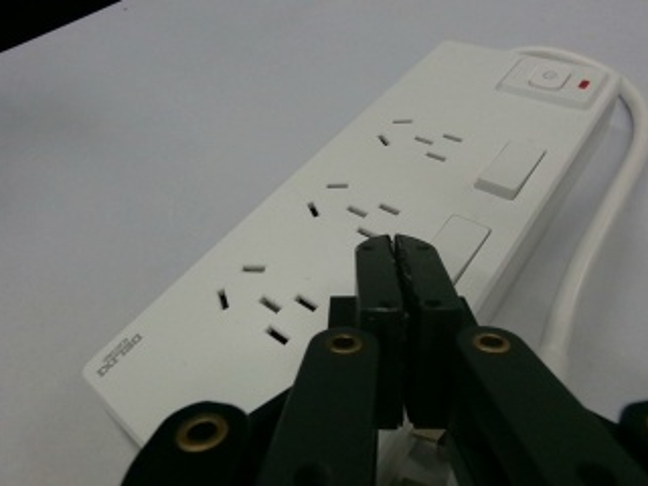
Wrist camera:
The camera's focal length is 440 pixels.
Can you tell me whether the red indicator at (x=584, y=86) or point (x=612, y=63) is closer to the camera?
the red indicator at (x=584, y=86)
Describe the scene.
A white power strip with several sockets and switches lies on a pale, plain surface, with its white cord running along the right side. A black gripper with brass-coloured pivots reaches in from the bottom, its two fingers close together over the strip. A small red indicator sits near the far end of the strip.
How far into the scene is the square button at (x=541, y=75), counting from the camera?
~0.179 m
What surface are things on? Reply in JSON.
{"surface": "plain pale grey surface"}
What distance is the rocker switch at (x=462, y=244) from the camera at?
~0.132 m
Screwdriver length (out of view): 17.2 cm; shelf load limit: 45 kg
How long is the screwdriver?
The screwdriver is 17.2 cm long.
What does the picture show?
It shows a black robotic gripper in front of a white power strip on a pale surface.
